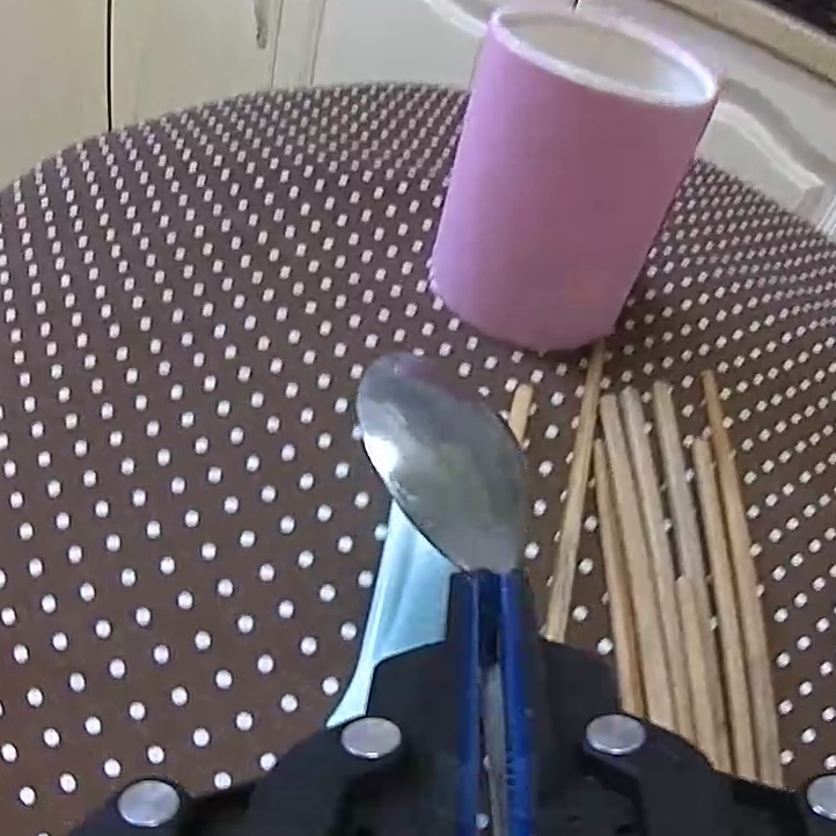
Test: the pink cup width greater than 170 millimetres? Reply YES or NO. NO.
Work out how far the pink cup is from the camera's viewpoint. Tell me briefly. Depth: 199 millimetres.
